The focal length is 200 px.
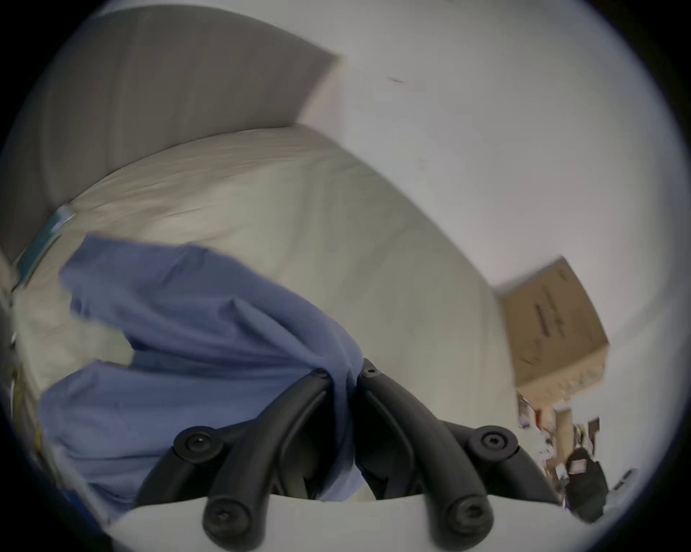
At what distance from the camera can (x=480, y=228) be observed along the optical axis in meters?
0.836

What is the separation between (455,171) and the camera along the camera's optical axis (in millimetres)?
723

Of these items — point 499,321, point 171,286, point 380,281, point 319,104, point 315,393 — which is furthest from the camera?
point 499,321

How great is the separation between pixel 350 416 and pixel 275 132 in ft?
2.635

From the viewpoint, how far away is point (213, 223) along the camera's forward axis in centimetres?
28.8

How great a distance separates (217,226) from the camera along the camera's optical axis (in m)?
0.291

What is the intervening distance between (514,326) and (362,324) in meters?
1.008

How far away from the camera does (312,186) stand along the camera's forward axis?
49.9cm

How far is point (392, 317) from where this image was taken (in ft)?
1.357

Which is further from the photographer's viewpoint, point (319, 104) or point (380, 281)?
point (319, 104)

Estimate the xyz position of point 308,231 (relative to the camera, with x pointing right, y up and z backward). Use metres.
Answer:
(-0.075, 0.093, -0.403)

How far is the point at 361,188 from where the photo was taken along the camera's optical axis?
2.154 ft

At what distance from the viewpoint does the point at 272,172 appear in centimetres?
44.3

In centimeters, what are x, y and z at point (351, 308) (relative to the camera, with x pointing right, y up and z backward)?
(1.1, -5.7, -36.4)

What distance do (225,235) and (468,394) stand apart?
662mm

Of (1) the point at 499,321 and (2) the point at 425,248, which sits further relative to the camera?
(1) the point at 499,321

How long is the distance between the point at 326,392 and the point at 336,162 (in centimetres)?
76.4

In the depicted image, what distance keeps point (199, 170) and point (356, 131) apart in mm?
694

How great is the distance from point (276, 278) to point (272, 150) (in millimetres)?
432

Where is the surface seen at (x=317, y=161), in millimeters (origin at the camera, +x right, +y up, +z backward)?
(-92, 380, -601)

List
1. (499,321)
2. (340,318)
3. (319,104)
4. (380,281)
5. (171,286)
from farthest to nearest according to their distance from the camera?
(499,321) > (319,104) > (380,281) > (340,318) > (171,286)

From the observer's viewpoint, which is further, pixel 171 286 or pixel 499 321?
pixel 499 321

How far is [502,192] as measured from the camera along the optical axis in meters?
0.688
